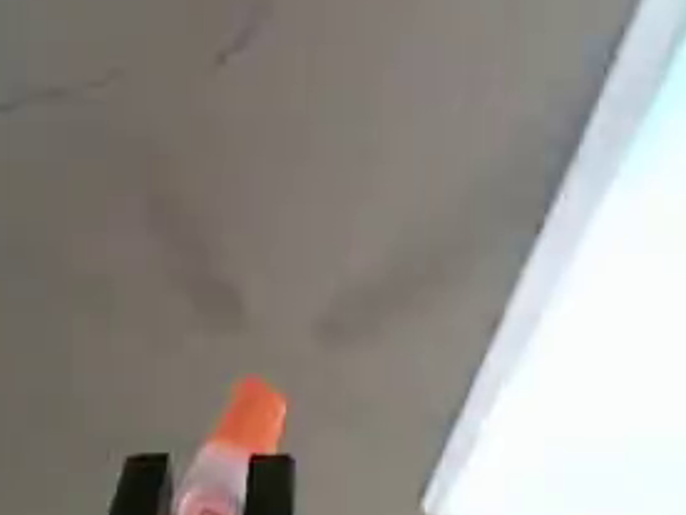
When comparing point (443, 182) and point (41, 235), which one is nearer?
point (443, 182)

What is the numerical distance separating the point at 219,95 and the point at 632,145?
4.11 inches

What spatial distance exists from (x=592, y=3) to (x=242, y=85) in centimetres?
8.6

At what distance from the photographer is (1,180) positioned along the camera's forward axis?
26.6 cm

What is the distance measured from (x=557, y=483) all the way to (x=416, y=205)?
0.406 feet

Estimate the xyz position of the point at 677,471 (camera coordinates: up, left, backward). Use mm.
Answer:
(-67, -106, -324)

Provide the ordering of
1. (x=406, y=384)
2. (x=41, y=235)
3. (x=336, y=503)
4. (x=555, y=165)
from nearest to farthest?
(x=555, y=165) → (x=41, y=235) → (x=406, y=384) → (x=336, y=503)

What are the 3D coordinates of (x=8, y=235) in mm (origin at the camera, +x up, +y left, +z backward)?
(7, 99, -279)

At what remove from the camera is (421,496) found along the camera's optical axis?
342 mm

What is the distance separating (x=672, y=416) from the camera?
1.008 feet

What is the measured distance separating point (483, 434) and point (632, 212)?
0.097 meters

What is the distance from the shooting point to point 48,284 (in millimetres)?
291

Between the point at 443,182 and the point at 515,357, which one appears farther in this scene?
the point at 515,357

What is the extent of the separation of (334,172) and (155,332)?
85mm

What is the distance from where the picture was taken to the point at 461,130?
9.66 inches

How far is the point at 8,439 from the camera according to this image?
341 millimetres

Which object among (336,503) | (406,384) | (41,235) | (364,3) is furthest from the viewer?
(336,503)

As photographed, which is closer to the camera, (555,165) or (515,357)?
(555,165)

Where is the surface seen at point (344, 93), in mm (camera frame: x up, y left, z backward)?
(42, 0, -240)

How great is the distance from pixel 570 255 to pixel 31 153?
0.151 m

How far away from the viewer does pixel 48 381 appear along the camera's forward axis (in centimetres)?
32.0

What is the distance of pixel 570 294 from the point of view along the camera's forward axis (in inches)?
10.94

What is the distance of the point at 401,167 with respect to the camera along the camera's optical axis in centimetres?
25.4
